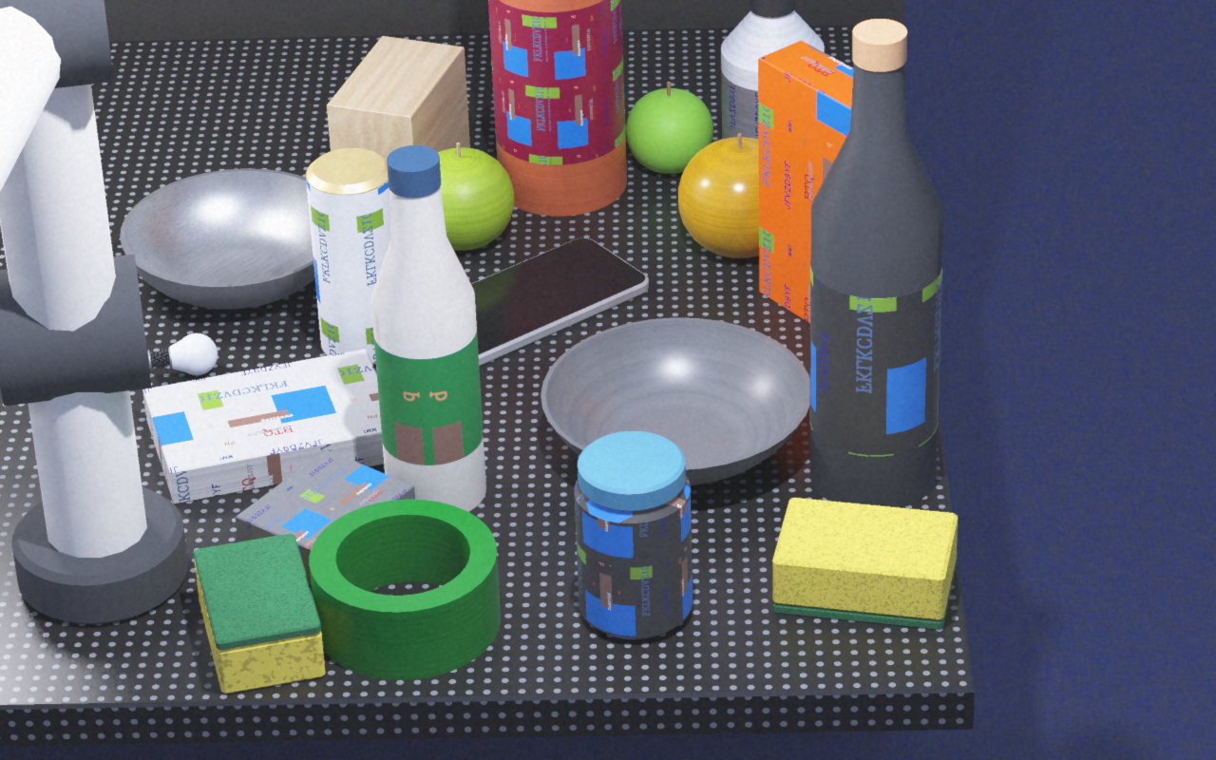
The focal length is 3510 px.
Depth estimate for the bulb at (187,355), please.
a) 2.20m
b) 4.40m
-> a
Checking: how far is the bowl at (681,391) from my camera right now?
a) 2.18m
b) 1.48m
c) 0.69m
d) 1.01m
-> a
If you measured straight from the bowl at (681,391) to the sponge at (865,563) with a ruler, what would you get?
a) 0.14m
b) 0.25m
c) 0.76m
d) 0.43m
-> b
